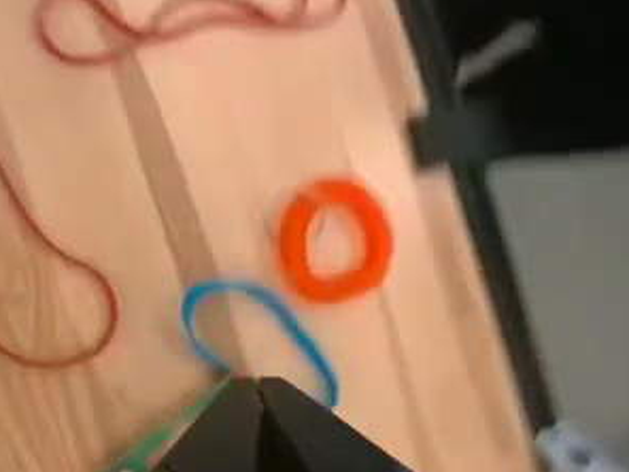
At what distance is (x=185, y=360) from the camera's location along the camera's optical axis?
25.2 cm

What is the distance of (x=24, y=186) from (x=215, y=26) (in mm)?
103

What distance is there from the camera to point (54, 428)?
0.730 feet

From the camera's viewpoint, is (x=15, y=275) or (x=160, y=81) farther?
(x=160, y=81)

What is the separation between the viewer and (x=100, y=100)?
0.816 ft

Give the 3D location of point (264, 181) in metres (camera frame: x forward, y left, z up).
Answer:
(0.281, 0.021, 0.022)

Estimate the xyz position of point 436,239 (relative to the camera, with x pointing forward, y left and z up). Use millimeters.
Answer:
(324, -53, -2)

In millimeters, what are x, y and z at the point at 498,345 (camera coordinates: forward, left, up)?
(336, -84, -52)

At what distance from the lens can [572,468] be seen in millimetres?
331

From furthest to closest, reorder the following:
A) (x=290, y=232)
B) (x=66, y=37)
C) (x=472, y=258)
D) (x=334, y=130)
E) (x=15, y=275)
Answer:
(x=472, y=258), (x=334, y=130), (x=290, y=232), (x=66, y=37), (x=15, y=275)

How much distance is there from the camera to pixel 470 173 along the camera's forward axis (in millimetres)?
337

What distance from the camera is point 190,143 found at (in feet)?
0.87

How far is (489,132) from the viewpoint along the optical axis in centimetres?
34.2

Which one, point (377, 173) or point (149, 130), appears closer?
point (149, 130)

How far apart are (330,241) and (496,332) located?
0.10m

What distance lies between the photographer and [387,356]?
0.30 m

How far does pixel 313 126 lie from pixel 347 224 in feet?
0.14

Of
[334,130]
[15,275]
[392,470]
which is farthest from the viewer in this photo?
[334,130]

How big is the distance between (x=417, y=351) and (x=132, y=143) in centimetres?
15.2

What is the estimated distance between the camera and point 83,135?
0.24 meters

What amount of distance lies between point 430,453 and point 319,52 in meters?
0.18

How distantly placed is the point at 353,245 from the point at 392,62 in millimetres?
88

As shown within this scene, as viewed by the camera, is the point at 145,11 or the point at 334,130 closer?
the point at 145,11
